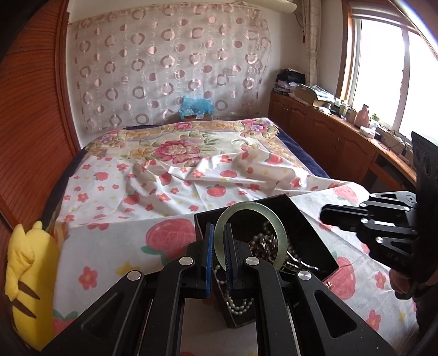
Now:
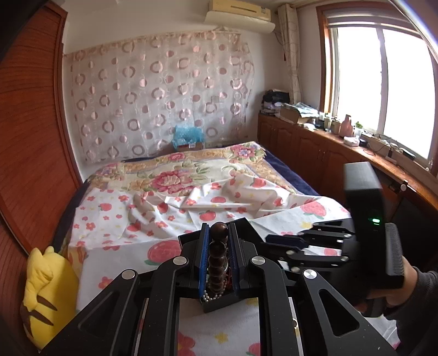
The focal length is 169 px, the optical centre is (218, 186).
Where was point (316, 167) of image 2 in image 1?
[328, 153]
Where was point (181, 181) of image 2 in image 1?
[188, 152]
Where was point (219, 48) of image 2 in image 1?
[236, 21]
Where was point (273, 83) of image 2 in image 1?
[289, 63]
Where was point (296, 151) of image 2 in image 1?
[308, 133]
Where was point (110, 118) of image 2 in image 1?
[115, 86]
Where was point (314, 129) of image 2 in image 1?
[329, 114]
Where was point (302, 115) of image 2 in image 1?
[319, 98]
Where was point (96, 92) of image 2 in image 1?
[101, 59]
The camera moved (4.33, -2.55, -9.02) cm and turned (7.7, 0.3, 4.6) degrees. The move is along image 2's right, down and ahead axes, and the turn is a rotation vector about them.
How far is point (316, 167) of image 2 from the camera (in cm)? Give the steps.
In image 1: (328, 153)
Lens distortion: too large to triangulate
Depth by eye ≈ 140.3 cm
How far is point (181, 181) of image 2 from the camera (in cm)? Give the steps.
In image 1: (188, 152)
Lens distortion: small
With the camera's turn undone = (188, 152) rotated by (-7.7, -0.3, -4.6) degrees = (186, 178)
Parallax in x = 186 − 181 = 5 px, too small to triangulate
Depth by eye ≈ 104.8 cm
